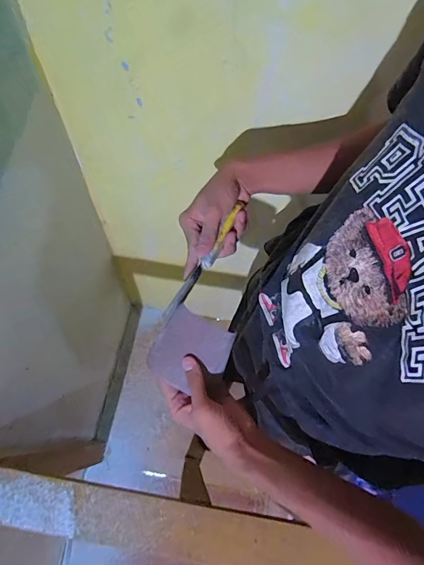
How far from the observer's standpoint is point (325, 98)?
0.505m

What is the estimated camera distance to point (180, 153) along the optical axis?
2.131 ft

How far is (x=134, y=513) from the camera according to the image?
496 millimetres

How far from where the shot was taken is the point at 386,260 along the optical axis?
263 mm

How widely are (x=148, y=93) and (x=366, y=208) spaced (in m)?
0.420

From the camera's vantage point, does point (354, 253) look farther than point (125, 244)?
No

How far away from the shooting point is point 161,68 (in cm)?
50.8

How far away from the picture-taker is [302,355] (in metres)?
0.383

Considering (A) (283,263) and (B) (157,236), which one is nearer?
(A) (283,263)

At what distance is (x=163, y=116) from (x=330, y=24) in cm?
27.9

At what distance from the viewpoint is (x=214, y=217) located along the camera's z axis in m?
0.460

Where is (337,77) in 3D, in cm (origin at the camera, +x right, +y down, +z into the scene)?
(16.4, -27.1, 47.2)

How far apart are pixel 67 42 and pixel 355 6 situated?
0.371 meters

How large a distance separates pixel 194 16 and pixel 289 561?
68.3 cm

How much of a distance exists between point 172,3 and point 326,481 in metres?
0.565

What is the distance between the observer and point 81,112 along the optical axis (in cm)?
63.4

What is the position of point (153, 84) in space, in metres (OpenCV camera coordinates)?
(-0.088, -0.300, 0.534)

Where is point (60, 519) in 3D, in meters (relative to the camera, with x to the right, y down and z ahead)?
(-0.195, 0.300, 0.488)

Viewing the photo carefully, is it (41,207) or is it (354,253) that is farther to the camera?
(41,207)

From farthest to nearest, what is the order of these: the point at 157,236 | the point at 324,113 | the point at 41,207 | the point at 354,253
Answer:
the point at 157,236 → the point at 41,207 → the point at 324,113 → the point at 354,253

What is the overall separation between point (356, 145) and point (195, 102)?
0.257 meters

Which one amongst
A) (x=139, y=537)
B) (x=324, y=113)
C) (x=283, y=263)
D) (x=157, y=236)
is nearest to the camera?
(x=283, y=263)

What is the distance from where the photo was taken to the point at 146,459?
4.430 ft
